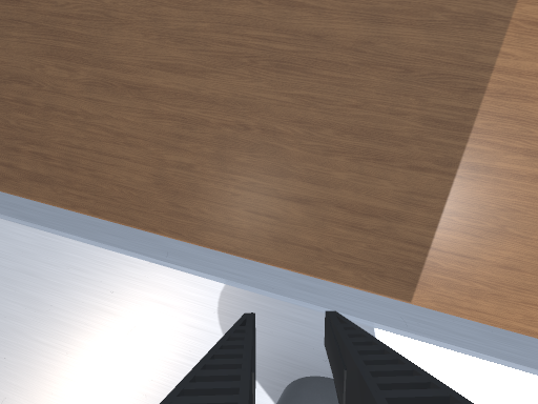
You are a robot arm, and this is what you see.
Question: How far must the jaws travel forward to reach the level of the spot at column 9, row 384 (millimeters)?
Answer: 192

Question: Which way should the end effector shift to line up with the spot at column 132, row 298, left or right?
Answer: left

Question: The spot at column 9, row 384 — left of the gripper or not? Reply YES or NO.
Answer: YES

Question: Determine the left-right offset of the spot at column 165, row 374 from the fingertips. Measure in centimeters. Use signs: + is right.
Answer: -8

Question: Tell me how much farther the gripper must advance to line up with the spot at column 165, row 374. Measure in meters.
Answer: 0.13

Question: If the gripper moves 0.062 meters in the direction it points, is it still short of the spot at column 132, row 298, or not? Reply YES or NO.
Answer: YES

